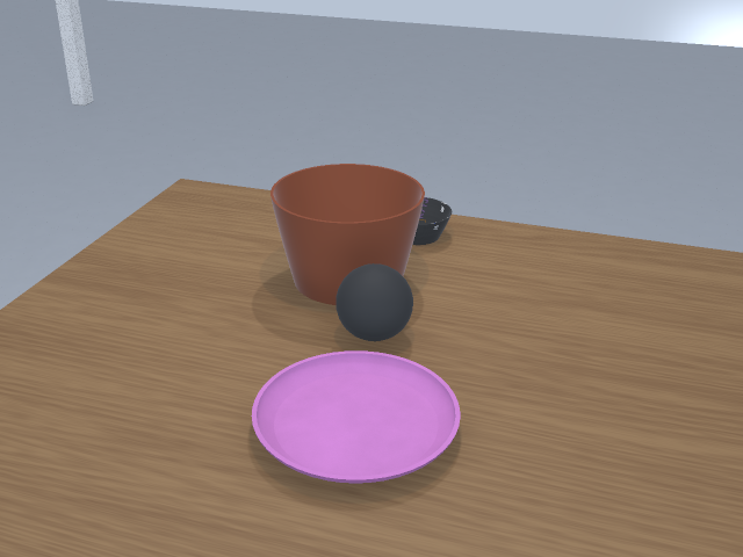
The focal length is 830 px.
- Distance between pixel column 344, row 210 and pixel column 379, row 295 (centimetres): 19
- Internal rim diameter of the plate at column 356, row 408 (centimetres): 15
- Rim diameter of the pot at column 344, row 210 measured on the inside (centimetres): 14
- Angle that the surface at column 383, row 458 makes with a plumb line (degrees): 90
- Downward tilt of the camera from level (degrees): 29
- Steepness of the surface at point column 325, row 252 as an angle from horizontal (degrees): 79
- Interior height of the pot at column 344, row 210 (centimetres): 9
